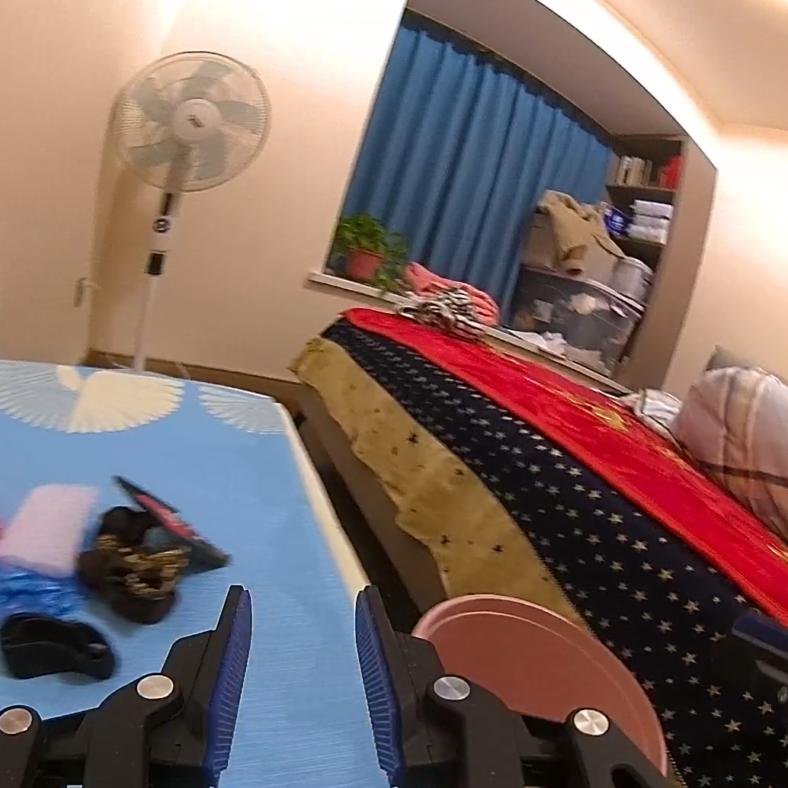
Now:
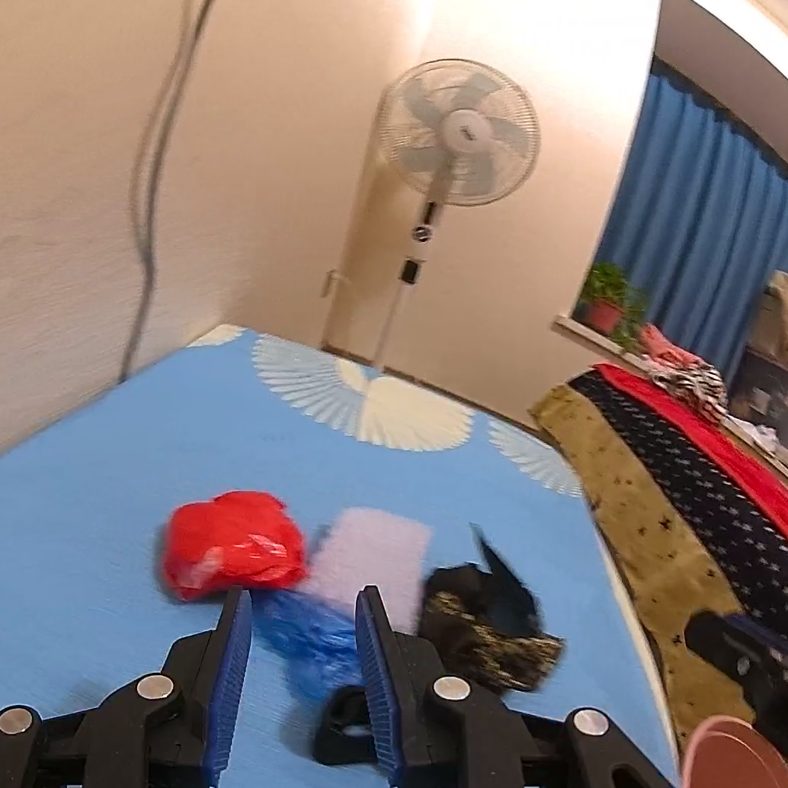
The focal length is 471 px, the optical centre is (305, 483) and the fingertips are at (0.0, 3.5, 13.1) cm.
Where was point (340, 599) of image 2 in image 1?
[18, 555]
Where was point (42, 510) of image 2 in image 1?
out of view
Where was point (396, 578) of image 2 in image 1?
[61, 532]
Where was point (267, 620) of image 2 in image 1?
out of view
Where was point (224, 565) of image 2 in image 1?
out of view
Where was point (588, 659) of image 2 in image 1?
[271, 567]
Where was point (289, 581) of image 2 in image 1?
out of view
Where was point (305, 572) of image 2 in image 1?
out of view
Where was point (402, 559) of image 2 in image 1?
[70, 518]
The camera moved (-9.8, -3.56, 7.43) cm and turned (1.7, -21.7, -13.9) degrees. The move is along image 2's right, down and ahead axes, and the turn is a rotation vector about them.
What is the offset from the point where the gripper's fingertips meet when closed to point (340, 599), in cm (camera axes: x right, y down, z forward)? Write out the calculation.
Same point in image 1: (18, 555)
Lens distortion: too large to triangulate
Depth ≈ 22.0 cm
Right of the camera ≈ 1.7 cm
Down from the camera ≈ 5.6 cm
From the fingertips = (right, down, depth) − fingertips = (1.7, 5.6, 22.0) − (0.0, 3.5, 13.1) = (1.7, 2.1, 8.9) cm
Between the fingers? no
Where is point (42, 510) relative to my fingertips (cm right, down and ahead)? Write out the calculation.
Same point in image 1: out of view, so can't triangulate
Depth ≈ 23.1 cm
Right of the camera ≈ -14.6 cm
Down from the camera ≈ 1.5 cm
From the fingertips = (right, down, depth) − fingertips = (-14.6, 1.5, 23.1) − (0.0, 3.5, 13.1) = (-14.6, -2.0, 10.0) cm
Between the fingers? no
